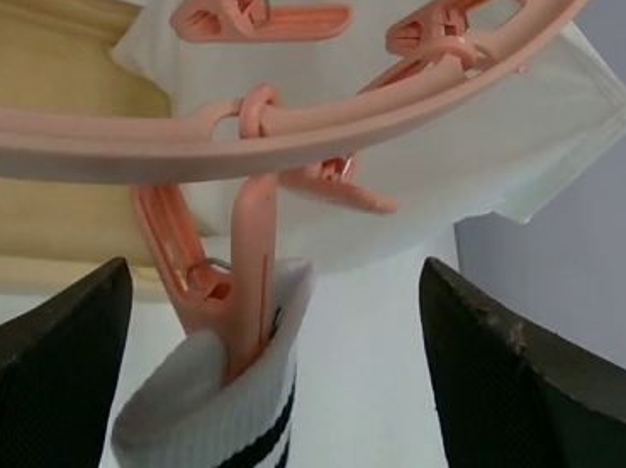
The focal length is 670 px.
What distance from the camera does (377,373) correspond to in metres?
0.633

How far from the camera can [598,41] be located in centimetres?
65.9

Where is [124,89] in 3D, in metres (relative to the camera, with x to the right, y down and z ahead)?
(-0.161, -0.124, 0.555)

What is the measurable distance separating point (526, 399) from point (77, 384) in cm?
6.9

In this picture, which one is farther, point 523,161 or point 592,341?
point 592,341

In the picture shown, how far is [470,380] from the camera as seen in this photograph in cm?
11.1

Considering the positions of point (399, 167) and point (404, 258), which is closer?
point (399, 167)

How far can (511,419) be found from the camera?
0.305 feet

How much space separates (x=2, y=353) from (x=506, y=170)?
25.3cm

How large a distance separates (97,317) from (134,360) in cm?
41.1

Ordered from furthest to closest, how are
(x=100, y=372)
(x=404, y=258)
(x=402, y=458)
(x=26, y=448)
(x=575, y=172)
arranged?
(x=404, y=258)
(x=402, y=458)
(x=575, y=172)
(x=100, y=372)
(x=26, y=448)

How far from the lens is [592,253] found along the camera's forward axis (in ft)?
2.126

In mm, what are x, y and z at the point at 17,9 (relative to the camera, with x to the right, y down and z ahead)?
(-234, -178, 503)

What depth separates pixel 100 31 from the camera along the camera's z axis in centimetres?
53.5

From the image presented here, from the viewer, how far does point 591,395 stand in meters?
0.080

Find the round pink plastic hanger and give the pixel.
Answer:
(83, 146)

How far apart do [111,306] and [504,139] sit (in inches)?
8.77

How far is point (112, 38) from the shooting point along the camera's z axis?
0.543 meters
